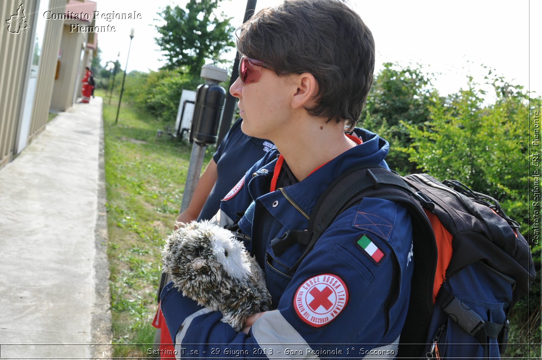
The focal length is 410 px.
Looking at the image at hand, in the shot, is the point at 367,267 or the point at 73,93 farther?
the point at 73,93

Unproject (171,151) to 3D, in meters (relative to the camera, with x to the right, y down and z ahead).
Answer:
(-3.11, -0.88, 12.89)

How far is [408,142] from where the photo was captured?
6.00 m

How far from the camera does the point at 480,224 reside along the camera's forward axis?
1.34 m

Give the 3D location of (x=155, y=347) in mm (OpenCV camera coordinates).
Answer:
(-781, 1141, 2807)

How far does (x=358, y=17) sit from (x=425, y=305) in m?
1.02

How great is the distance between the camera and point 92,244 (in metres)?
4.47

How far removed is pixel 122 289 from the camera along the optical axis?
3822 mm

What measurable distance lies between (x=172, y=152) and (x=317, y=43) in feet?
38.9

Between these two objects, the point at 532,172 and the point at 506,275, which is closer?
the point at 506,275

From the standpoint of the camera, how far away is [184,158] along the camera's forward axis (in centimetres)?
1231

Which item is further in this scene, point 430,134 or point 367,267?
point 430,134

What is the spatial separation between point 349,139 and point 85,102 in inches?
977

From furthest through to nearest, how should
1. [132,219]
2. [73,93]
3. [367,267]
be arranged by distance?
[73,93] → [132,219] → [367,267]

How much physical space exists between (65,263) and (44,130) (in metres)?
7.74

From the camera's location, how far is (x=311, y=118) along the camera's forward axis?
1.55m

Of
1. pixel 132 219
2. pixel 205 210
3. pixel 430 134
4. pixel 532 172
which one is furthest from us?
pixel 132 219

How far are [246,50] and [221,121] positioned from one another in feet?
6.47

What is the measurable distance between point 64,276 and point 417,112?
503 cm

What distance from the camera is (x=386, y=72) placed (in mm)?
6625

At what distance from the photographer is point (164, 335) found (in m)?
1.79

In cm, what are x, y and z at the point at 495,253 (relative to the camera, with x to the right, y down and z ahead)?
(72, 24, 133)

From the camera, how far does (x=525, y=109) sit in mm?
3900
